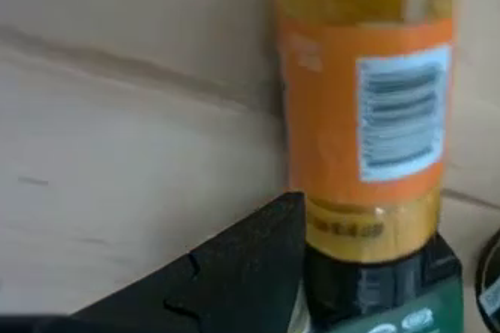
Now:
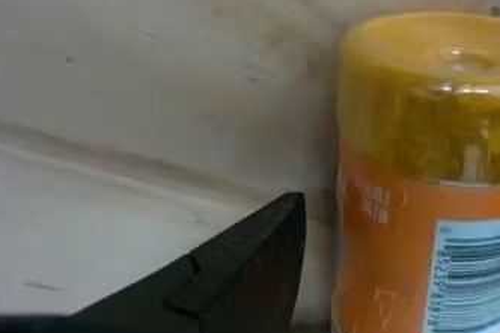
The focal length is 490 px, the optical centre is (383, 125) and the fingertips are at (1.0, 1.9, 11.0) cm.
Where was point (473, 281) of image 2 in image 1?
[396, 113]
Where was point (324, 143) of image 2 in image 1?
[267, 42]
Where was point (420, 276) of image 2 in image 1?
[351, 114]
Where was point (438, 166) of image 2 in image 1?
[353, 12]
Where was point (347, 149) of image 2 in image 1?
[283, 19]
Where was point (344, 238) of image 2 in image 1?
[289, 100]
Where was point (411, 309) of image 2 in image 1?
[348, 146]
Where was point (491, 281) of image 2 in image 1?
[411, 113]
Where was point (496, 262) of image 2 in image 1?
[412, 96]
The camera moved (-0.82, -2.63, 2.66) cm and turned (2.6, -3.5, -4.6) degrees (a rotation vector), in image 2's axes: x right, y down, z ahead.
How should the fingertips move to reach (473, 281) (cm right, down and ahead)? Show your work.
Match in image 1: (396, 113)
Lens distortion: small
Without the rotation = (396, 113) rotated by (-2.6, 3.5, 4.6) degrees = (426, 138)
Parallax in y = 138 - 281 = -143 px
Pixels from centre = 138 - 125 = 13 px
Depth = (focal length · move down - pixels from centre · move ahead) / parallax = (490 · (-2.63) - 13 · 2.66) / (-143) = (-1288.7 - 34.58) / (-143) = -1323.28 / (-143) = 9.3 cm
Right of the camera = (x - centre x) · depth / focal length = (473 - 383) · 9.3 / 490 = 1.7 cm
Down from the camera = (y - centre y) · depth / focal length = (281 - 125) · 9.3 / 490 = 3.0 cm
From the fingertips = (right, down, depth) - fingertips = (1.7, 3.0, 9.3) - (1.0, 1.9, 11.0) = (0.7, 1.1, -1.7) cm
Between the fingers? yes
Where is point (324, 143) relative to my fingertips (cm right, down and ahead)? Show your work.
Match in image 1: (267, 42)
Lens distortion: small
Without the rotation = (267, 42) rotated by (-2.6, 3.5, 4.6) degrees = (305, 58)
Parallax in y = 58 - 143 = -85 px
Pixels from centre = 58 - 125 = -67 px
Depth = (focal length · move down - pixels from centre · move ahead) / parallax = (490 · (-2.63) - (-67) · 2.66) / (-85) = (-1288.7 - (-178.22)) / (-85) = -1110.48 / (-85) = 13.1 cm
Right of the camera = (x - centre x) · depth / focal length = (324 - 383) · 13.1 / 490 = -1.6 cm
Down from the camera = (y - centre y) · depth / focal length = (143 - 125) · 13.1 / 490 = 0.5 cm
From the fingertips = (right, down, depth) - fingertips = (-1.6, 0.5, 13.1) - (1.0, 1.9, 11.0) = (-2.6, -1.4, 2.1) cm
Between the fingers? no
